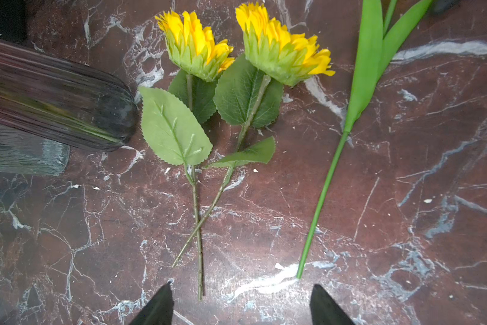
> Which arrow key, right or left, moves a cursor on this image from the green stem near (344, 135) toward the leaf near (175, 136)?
left
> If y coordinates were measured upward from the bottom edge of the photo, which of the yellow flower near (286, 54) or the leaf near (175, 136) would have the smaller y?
the leaf
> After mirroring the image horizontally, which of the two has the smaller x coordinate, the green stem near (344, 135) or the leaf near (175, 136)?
the green stem
